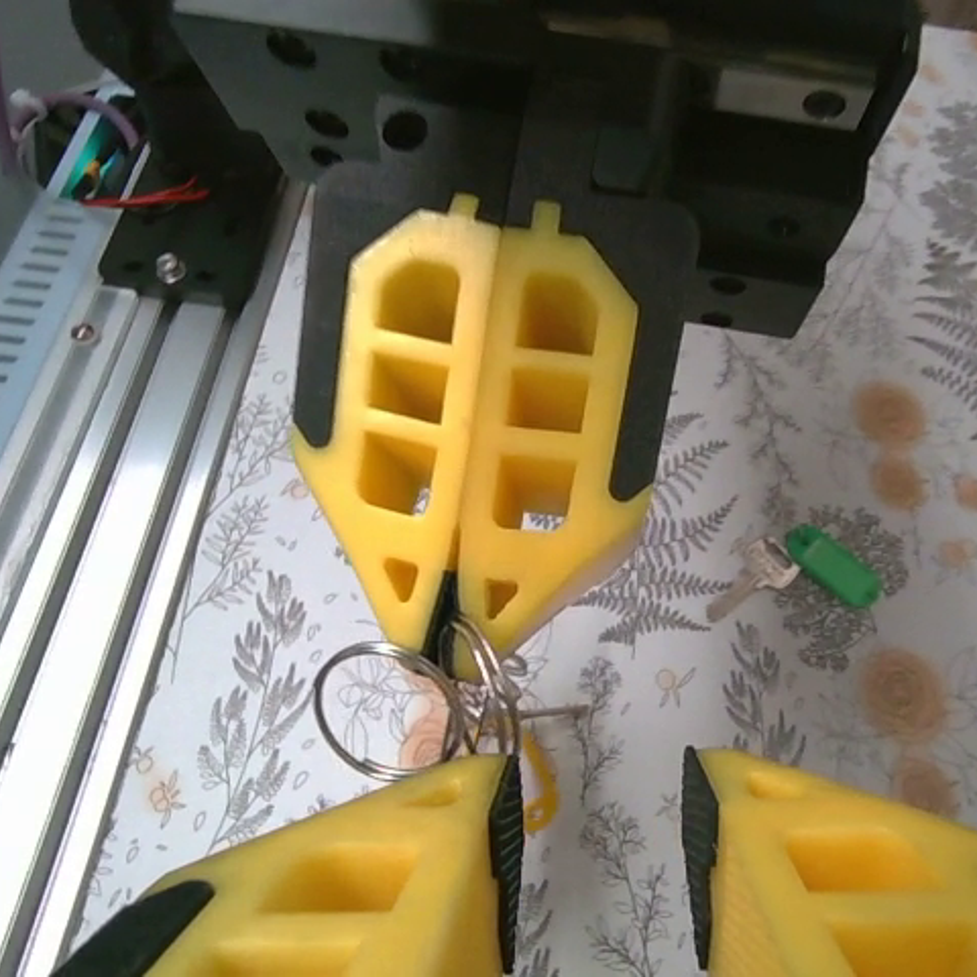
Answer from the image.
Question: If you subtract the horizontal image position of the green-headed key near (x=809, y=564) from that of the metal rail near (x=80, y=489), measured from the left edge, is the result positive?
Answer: No.

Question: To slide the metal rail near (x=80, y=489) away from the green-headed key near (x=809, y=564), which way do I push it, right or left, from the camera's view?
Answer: Left.

